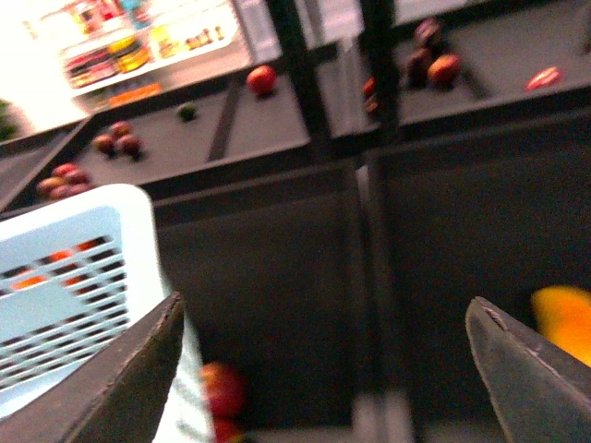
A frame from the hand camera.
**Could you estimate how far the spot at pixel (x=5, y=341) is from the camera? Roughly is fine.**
346 mm

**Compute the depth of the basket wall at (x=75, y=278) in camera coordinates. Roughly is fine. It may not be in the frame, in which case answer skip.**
315 mm

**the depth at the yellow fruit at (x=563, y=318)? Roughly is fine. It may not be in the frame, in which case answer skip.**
447 mm

